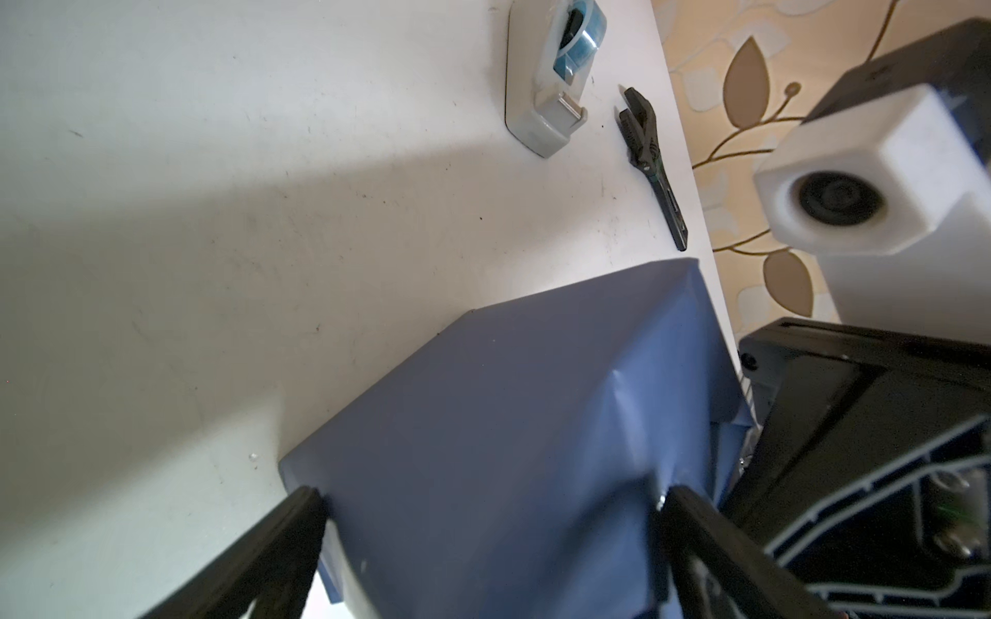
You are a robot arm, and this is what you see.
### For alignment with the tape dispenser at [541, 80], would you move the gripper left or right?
My answer: right.

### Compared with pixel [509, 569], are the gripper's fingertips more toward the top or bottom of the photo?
The gripper's fingertips are closer to the top edge than pixel [509, 569].

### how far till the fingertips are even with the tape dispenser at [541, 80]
Close to 23.0cm.

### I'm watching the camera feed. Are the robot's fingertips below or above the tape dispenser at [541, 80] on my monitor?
The robot's fingertips appear below the tape dispenser at [541, 80] in the photo.

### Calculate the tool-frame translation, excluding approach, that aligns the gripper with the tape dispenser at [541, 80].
You'd move 3.7cm to the right and 11.4cm up.

